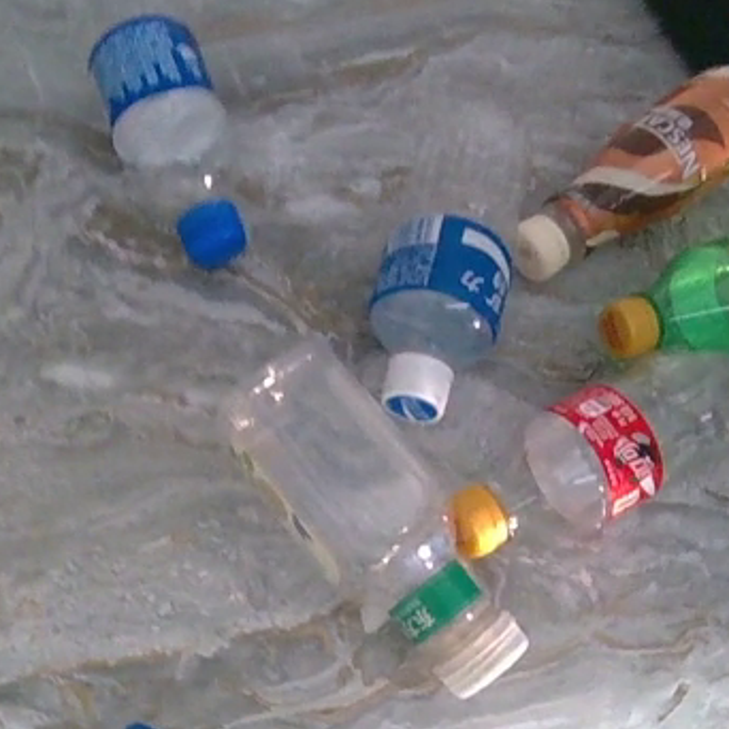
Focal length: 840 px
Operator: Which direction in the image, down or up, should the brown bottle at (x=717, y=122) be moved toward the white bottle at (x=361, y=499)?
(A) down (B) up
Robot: A
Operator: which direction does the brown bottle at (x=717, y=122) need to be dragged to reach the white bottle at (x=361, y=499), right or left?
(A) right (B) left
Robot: B
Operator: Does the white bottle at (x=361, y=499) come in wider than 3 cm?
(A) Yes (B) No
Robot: A
